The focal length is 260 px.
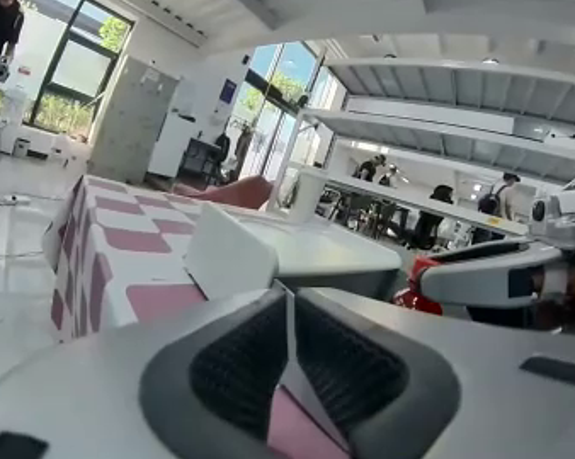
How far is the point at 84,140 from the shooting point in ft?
10.08

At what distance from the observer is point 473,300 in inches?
6.12

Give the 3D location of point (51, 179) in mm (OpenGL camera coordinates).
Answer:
(-2743, 426, -2344)

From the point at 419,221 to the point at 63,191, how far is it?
416.3 cm

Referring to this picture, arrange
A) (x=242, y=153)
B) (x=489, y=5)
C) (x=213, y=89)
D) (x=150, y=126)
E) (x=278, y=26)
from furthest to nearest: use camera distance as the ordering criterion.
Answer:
(x=242, y=153), (x=213, y=89), (x=150, y=126), (x=278, y=26), (x=489, y=5)

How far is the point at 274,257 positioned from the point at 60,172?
3906mm

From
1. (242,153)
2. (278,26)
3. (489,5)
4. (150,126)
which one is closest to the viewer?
(489,5)

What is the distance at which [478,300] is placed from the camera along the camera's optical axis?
0.15 metres

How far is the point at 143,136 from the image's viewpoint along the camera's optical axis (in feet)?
11.06

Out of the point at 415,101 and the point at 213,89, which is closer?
the point at 415,101

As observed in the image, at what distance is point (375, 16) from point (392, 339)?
2.91 m

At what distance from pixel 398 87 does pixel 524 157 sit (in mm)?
1052

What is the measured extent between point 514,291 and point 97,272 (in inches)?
13.69

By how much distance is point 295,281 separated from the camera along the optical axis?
0.702ft

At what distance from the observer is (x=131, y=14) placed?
2684mm

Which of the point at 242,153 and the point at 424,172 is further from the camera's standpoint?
the point at 242,153

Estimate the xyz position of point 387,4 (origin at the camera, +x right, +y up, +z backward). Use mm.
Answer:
(1001, 2133, -1777)

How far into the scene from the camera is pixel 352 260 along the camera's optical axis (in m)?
0.28

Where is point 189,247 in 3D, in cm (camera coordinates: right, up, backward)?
(-11.1, -2.3, -28.9)

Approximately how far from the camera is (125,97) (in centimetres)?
292.3

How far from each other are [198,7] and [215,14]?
10.89 inches

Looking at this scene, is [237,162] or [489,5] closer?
[489,5]

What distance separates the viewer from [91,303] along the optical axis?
0.25m
